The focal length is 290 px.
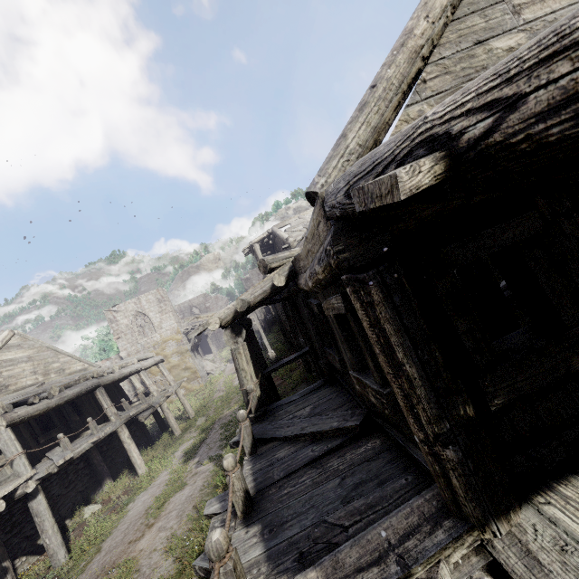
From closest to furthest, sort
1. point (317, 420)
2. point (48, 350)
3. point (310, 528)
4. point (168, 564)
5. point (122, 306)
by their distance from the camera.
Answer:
point (310, 528)
point (317, 420)
point (168, 564)
point (48, 350)
point (122, 306)

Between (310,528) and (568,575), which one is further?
(310,528)

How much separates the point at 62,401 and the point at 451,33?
16.0 meters

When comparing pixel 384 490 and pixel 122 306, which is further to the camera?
pixel 122 306

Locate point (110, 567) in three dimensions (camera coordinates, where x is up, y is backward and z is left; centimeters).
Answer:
(-705, -734, 453)

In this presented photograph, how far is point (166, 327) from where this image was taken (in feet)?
98.7

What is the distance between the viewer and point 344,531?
2.83 m

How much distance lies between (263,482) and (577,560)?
3.47 metres

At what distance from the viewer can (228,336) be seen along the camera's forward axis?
23.8ft

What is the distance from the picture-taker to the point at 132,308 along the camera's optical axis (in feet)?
97.9

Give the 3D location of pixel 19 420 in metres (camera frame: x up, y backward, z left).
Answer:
(-4.56, -10.10, 9.42)

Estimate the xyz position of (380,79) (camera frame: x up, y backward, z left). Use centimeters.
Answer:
(227, -312, -98)

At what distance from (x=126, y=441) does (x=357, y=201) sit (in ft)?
54.4

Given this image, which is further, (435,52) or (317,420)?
(317,420)

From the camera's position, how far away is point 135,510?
9758 mm

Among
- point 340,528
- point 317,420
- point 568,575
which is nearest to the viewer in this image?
point 568,575

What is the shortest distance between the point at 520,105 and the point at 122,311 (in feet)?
111

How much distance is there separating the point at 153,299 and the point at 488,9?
31.9m

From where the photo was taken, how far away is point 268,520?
3494 mm

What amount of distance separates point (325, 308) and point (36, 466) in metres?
14.1

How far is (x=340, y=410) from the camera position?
17.6ft

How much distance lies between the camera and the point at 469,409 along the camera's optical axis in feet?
7.59

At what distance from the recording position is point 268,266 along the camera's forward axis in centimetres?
730
